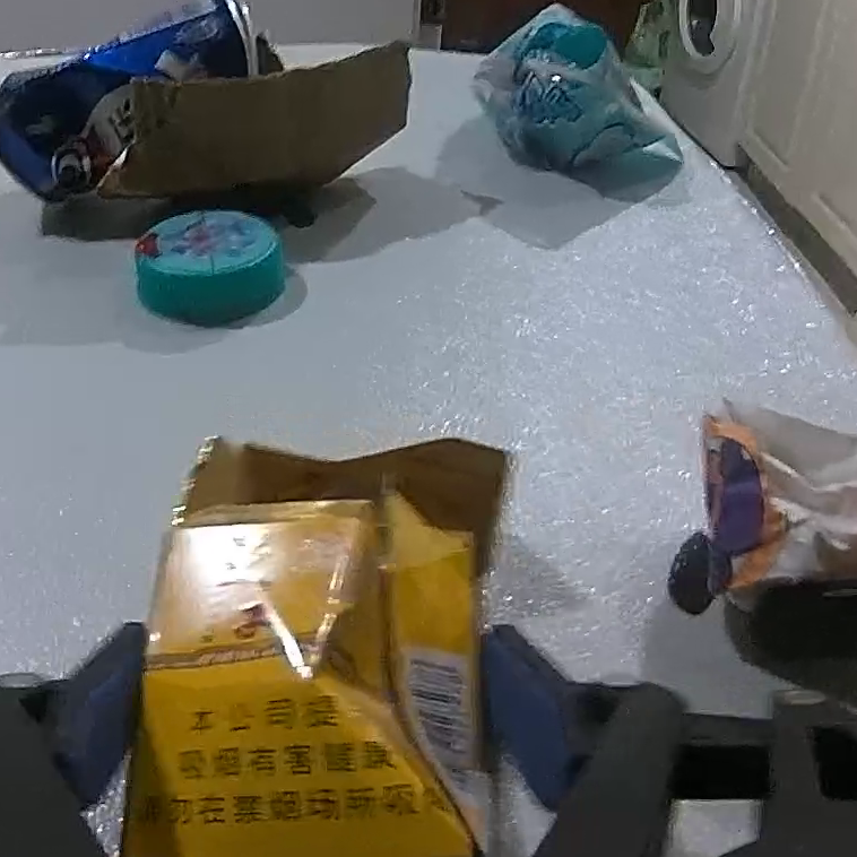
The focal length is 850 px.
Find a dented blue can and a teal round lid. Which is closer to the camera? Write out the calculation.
Dented blue can: pixel (54, 124), depth ≈ 28.5 cm
Teal round lid: pixel (206, 268), depth ≈ 25.5 cm
Depths: 25.5 < 28.5
Closer to the camera: teal round lid
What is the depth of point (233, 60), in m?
0.279
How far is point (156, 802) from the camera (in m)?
0.120
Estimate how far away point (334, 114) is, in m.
0.295
